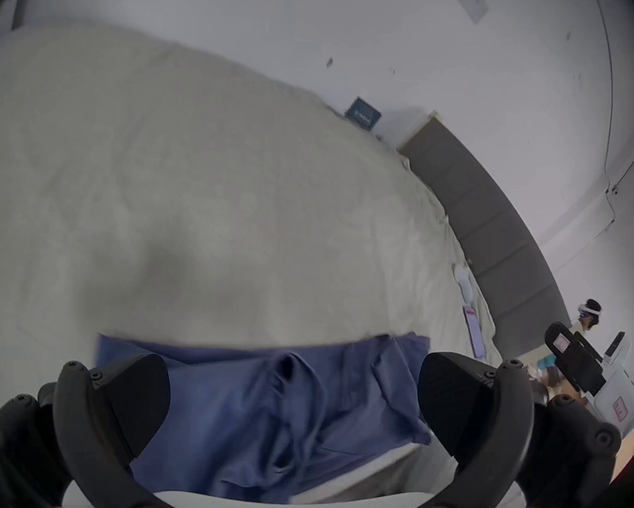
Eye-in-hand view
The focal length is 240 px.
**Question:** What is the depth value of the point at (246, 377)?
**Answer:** 19.6 centimeters

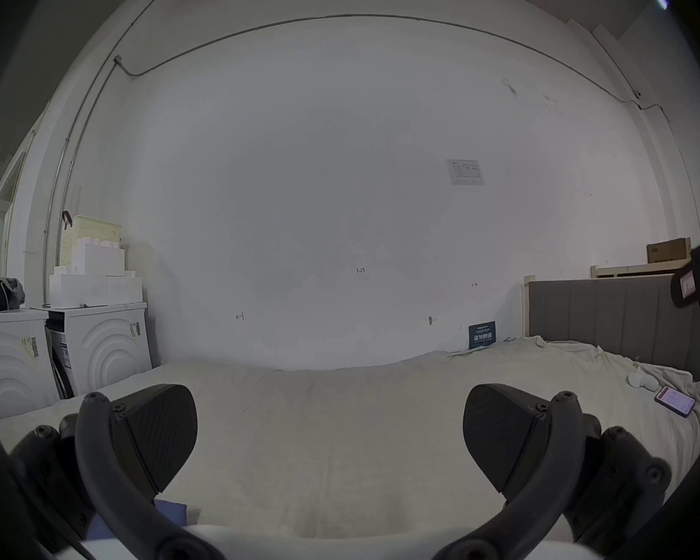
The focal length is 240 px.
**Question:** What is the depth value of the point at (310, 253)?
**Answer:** 118.6 centimeters

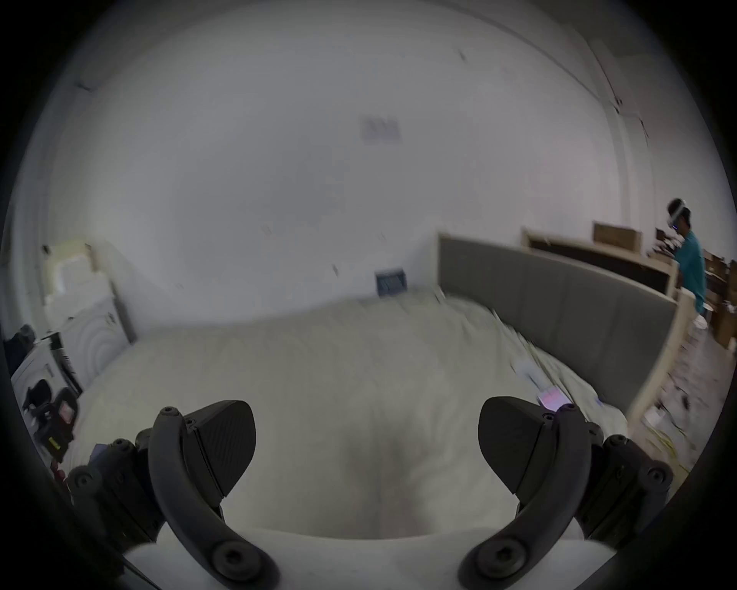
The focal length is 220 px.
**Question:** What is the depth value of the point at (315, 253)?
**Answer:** 113.7 centimeters

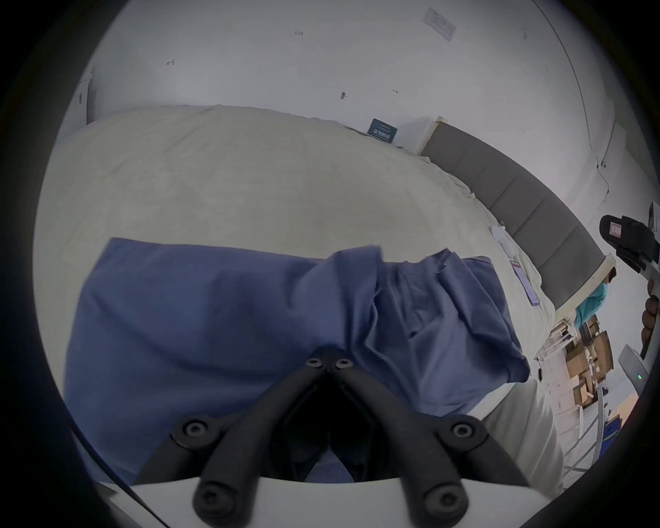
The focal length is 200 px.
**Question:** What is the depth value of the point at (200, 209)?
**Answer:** 16.5 centimeters

